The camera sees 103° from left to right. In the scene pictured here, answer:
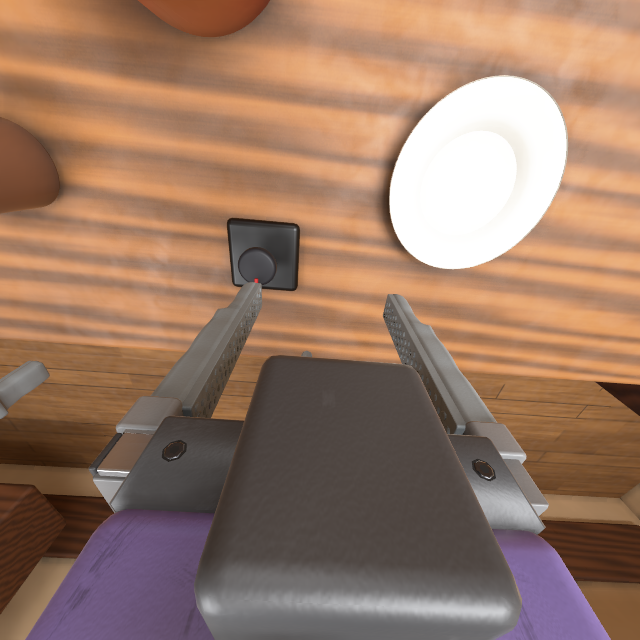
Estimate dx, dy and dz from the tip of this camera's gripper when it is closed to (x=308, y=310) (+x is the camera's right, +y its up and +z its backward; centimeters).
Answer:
(-1.9, 0.1, -20.4)

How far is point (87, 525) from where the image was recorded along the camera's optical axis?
176.7cm

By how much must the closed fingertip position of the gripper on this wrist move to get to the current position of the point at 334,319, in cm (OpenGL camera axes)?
(1.9, -1.2, -21.1)

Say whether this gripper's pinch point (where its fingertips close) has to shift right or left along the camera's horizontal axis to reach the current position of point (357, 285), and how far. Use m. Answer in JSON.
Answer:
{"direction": "right", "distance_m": 0.049}

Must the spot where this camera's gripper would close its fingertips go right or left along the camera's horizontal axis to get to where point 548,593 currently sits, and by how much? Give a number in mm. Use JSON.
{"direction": "right", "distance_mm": 33}

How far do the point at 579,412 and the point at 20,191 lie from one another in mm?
2656

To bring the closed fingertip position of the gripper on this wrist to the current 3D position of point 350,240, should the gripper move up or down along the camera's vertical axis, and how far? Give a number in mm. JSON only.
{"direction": "up", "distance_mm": 87}

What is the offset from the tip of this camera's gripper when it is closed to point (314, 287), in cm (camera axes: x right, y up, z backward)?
(-1.0, 3.2, -18.6)

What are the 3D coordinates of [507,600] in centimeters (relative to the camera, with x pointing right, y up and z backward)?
(1.7, -2.6, -2.3)

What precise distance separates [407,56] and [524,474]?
1.095 ft

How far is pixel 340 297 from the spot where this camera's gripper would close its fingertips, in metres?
0.196

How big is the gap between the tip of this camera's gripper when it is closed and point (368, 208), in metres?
0.188

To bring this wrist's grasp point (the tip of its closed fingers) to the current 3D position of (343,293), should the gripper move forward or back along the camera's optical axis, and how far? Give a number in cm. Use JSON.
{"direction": "forward", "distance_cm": 19.0}

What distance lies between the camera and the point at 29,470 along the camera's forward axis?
2.084 metres

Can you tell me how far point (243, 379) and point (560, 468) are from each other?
2614mm

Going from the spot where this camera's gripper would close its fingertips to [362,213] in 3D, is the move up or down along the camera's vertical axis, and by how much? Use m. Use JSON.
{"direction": "up", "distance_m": 0.115}

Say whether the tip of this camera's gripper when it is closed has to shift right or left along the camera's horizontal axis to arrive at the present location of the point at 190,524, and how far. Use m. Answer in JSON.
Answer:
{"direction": "left", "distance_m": 0.024}

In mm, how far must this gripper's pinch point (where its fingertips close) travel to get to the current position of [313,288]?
190

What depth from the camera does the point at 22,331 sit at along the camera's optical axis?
0.396 m

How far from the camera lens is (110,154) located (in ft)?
0.912
